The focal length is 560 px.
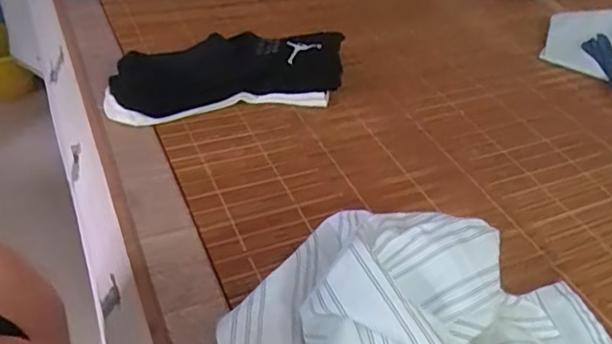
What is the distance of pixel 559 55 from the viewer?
78.7cm

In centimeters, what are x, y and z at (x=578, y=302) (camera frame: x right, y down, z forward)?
(22.1, 10.6, 45.4)

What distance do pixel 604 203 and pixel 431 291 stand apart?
13.01 inches

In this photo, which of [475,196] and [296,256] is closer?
[296,256]

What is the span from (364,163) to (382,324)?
30.4 cm

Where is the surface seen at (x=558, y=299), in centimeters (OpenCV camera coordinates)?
(20.4, 10.3, 45.3)

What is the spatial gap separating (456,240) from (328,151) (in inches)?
9.95

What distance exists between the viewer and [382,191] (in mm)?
560

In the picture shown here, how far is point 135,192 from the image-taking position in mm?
514

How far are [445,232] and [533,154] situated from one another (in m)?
0.321

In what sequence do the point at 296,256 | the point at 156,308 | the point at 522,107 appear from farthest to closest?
the point at 522,107 → the point at 156,308 → the point at 296,256

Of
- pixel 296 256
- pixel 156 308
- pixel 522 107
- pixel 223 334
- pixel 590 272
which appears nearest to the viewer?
pixel 223 334

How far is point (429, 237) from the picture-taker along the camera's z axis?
1.152 ft

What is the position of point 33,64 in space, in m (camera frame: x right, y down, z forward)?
(-0.598, -0.237, 1.232)

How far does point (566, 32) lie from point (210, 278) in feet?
2.157

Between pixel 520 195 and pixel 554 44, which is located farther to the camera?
pixel 554 44

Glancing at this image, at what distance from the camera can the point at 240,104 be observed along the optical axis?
638mm

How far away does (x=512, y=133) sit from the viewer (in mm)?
654

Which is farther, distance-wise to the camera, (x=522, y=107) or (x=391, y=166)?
(x=522, y=107)

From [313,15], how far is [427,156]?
36.5 centimetres

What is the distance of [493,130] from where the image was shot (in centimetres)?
65.2

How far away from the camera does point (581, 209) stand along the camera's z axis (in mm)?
563

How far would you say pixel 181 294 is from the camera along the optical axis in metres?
0.429
